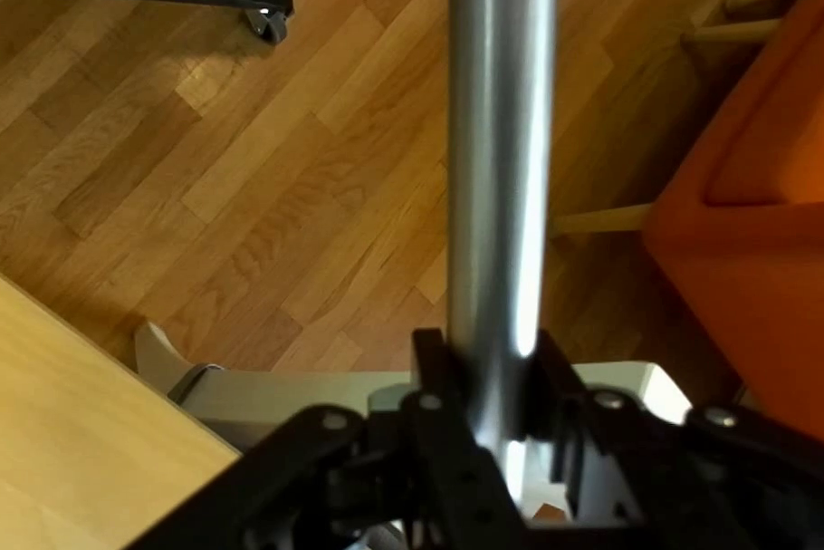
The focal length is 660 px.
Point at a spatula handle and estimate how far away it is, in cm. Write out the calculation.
Location: (502, 190)
Endpoints: (448, 209), (547, 209)
Size in the image = 547 - 448 = 99 px
True size: about 2.1 cm
Depth = focal length * true size / size in the image = 660 * 2.1 / 99 = 14.0 cm
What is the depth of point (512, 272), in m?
0.143
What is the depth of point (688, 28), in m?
1.474
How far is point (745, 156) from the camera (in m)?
1.014
